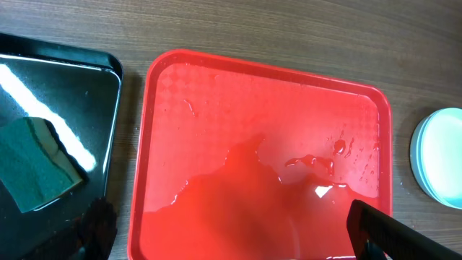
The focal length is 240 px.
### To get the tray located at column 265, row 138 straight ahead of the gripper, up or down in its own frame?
It's down.

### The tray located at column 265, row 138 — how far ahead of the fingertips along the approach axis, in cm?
Looks like 23.8 centimetres.

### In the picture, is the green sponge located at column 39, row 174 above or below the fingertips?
The green sponge located at column 39, row 174 appears above the fingertips in the picture.

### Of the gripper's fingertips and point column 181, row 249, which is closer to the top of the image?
The gripper's fingertips are closer to the top edge than point column 181, row 249.

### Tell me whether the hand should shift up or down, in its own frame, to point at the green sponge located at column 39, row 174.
You'd move down.

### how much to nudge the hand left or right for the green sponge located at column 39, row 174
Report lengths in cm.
It comes to 20.4 centimetres to the left.

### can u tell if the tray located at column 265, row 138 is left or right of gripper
Right, judging by the image.

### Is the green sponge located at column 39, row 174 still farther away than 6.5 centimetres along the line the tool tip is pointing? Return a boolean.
true

